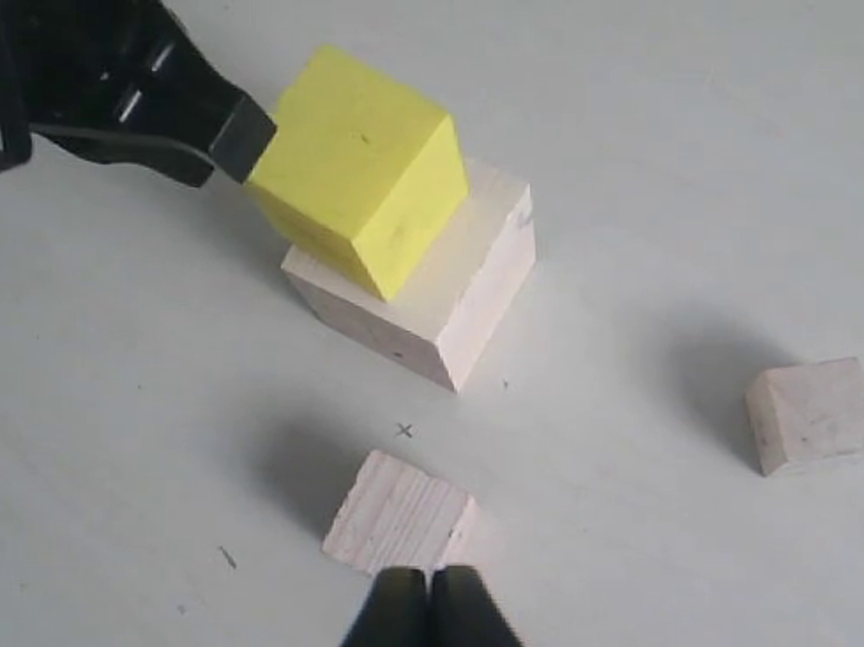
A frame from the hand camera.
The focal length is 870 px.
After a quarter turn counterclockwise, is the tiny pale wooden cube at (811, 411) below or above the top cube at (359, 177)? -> Above
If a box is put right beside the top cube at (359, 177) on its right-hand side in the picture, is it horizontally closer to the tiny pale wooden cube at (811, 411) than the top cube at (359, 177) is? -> Yes
